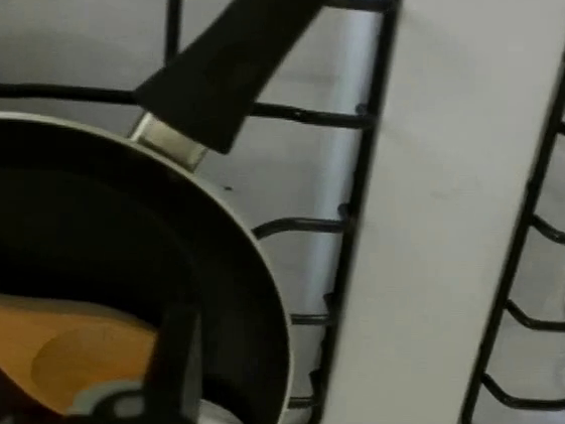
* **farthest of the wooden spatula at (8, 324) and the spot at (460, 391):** spot at (460, 391)
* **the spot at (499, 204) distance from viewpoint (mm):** 442
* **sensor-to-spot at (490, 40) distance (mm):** 404
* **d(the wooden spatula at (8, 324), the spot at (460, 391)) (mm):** 297
